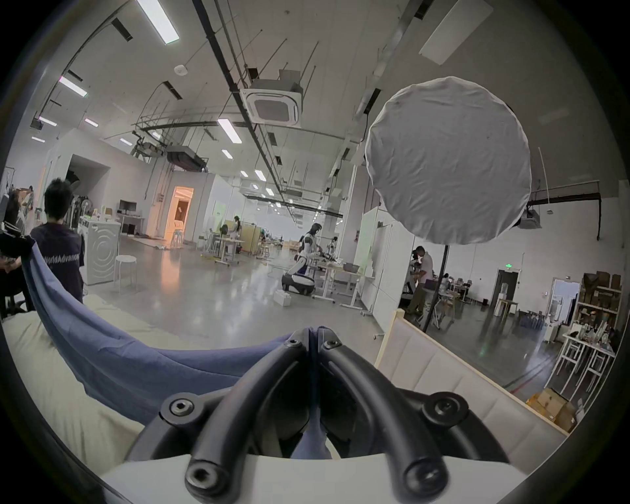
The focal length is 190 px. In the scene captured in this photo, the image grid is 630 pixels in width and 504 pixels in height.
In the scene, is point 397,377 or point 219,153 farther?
point 219,153

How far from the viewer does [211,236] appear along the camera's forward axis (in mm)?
5936

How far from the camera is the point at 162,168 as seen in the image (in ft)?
17.033

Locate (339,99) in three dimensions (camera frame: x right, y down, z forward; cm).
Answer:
(62.6, -401.7, 380.3)

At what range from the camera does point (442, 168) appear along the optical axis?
0.647m

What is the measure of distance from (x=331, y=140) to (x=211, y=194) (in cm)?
477.9

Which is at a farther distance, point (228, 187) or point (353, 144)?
point (228, 187)

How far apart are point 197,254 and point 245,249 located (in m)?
1.807

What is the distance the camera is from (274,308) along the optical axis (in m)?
2.844

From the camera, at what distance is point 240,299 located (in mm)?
2861

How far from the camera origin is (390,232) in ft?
10.629

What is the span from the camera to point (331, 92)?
358.6 centimetres

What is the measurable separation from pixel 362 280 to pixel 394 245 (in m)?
1.610

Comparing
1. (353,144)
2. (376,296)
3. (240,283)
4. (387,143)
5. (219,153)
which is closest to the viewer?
(387,143)

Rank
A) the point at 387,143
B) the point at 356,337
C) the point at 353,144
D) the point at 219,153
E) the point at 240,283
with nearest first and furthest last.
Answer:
the point at 387,143 < the point at 356,337 < the point at 240,283 < the point at 353,144 < the point at 219,153

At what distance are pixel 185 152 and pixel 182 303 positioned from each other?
218.18 inches

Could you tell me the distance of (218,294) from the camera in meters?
2.810

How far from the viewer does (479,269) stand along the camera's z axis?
5567mm

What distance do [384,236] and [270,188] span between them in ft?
17.301

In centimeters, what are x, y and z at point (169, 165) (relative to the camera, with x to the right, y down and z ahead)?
(-592.9, -351.7, 551.8)

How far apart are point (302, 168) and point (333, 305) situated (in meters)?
5.822

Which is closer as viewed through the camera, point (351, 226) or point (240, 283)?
point (240, 283)

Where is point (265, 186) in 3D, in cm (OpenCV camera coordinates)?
(-198.1, -264.6, 700.6)
